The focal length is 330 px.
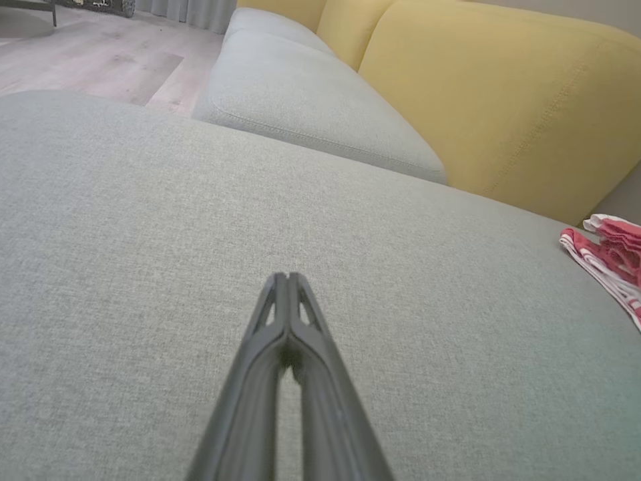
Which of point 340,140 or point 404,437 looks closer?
point 404,437

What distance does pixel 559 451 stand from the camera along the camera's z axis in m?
0.212

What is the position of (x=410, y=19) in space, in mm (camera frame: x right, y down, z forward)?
(314, -775, 1193)

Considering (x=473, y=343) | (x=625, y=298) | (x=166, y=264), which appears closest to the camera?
(x=166, y=264)

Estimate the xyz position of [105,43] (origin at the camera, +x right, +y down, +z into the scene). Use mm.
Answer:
(-1240, -1145, 1771)

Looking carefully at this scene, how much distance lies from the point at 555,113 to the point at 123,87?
1.559 metres

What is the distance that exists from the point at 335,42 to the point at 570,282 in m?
1.967

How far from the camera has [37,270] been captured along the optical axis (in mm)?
170

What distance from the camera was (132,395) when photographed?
145mm

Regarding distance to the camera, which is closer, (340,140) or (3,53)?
(340,140)

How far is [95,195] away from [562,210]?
0.890 m

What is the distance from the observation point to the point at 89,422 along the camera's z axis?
0.131 m

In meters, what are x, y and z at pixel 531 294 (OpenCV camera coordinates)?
(0.201, 0.052, 0.328)

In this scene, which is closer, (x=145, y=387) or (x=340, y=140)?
(x=145, y=387)

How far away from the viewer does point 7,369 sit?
13.1cm

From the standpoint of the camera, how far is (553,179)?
710 mm

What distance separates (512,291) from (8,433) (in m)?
0.372

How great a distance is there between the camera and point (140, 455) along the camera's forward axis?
131 mm

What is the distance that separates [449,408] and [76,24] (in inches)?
109.08

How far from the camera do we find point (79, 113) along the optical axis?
0.333m

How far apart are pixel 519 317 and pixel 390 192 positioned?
7.56 inches

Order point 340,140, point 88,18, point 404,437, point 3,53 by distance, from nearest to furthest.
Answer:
point 404,437, point 340,140, point 3,53, point 88,18

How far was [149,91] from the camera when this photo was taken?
1.431 meters
